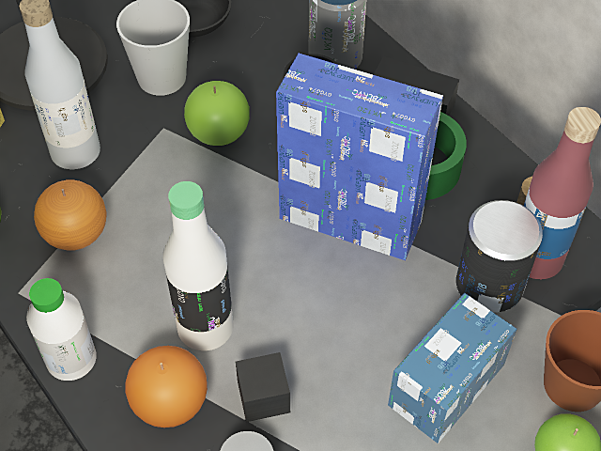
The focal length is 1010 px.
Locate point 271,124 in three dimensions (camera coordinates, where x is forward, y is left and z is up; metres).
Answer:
(1.238, 0.035, 0.124)

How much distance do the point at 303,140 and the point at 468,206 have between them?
0.246 metres

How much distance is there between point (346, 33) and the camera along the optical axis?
122.2 centimetres

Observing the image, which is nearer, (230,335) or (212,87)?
(230,335)

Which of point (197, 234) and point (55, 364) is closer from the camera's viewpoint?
point (197, 234)

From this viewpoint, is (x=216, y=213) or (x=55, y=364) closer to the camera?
(x=55, y=364)

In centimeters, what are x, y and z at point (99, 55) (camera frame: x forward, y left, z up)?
(128.0, 25.6, 21.5)

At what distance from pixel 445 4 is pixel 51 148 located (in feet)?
2.123

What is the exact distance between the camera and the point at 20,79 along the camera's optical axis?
125.6 centimetres

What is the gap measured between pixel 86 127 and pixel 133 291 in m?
0.204

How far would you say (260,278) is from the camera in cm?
110.8

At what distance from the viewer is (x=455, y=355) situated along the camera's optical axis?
966 mm

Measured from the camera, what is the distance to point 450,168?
3.731 ft

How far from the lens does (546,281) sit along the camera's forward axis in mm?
1107

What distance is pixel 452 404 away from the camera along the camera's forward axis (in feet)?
3.075

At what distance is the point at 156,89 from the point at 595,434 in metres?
0.660

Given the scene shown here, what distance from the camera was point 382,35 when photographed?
1.328 m
